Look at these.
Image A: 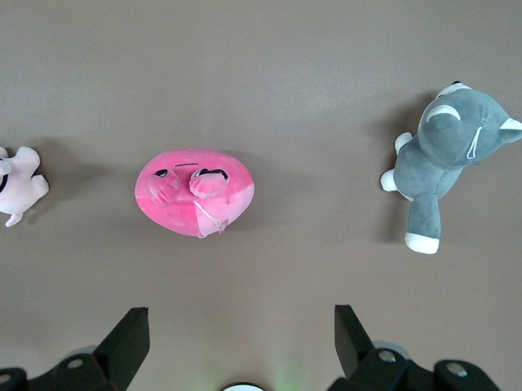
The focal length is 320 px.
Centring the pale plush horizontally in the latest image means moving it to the right.
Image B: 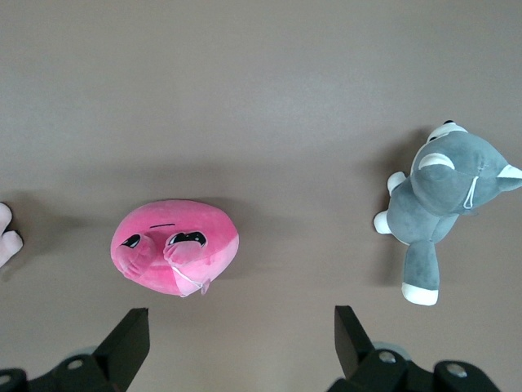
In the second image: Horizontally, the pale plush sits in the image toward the right.
